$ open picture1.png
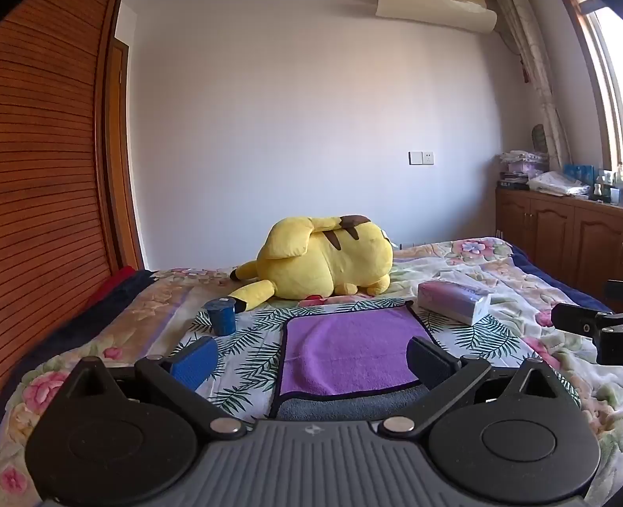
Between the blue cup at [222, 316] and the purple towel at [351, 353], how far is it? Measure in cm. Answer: 26.5
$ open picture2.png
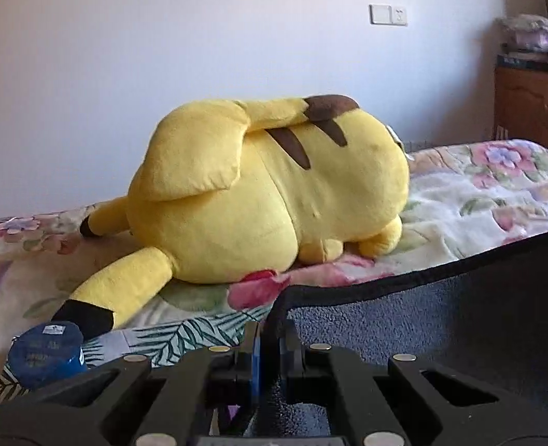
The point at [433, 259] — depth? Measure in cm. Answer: 48.7
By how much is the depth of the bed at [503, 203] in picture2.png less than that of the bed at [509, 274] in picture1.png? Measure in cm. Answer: 18.1
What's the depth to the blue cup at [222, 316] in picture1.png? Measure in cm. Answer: 56.1
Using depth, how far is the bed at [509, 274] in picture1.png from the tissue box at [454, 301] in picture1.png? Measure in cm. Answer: 44.2
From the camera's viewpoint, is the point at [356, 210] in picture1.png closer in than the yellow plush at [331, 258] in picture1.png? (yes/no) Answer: no
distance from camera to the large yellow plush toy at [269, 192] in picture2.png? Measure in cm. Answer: 45.7
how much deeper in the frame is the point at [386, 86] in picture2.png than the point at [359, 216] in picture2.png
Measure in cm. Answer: 96.8
